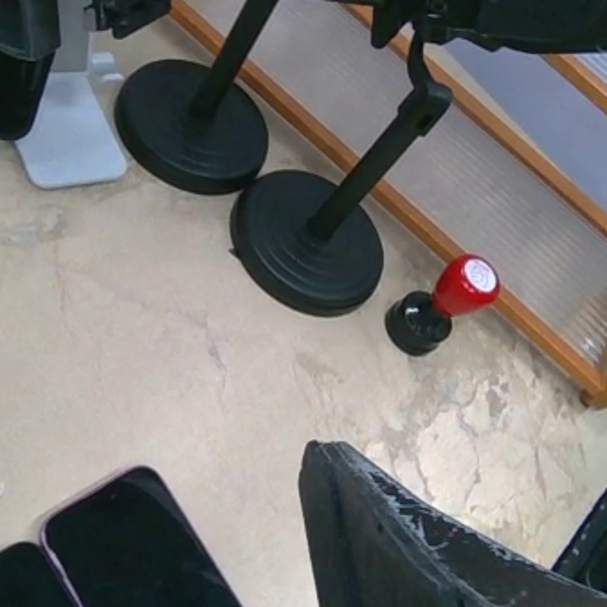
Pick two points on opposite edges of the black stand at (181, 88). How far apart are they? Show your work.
Real span ≈ 9.0 cm
Edges: (124, 84), (247, 94)
Apparent span = √((247 − 124)² + (94 − 84)²) = 123 px
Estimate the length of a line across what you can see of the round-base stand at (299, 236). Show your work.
Real span ≈ 10.9 cm
Edges: (250, 187), (365, 302)
Apparent span = √((365 − 250)² + (302 − 187)²) = 163 px
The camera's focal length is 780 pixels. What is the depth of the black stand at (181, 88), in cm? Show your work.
Depth = focal length × real span / apparent span = 780 × 9.0 / 123 = 57.1 cm
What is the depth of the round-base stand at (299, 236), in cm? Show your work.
Depth = focal length × real span / apparent span = 780 × 10.9 / 163 = 52.2 cm
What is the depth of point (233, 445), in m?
0.44
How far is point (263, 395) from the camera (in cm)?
46.5
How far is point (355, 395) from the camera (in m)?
0.49
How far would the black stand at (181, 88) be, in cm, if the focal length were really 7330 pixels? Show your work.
Depth = focal length × real span / apparent span = 7330 × 9.0 / 123 = 536.3 cm
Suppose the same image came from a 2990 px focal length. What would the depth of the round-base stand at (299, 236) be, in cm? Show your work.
Depth = focal length × real span / apparent span = 2990 × 10.9 / 163 = 199.9 cm
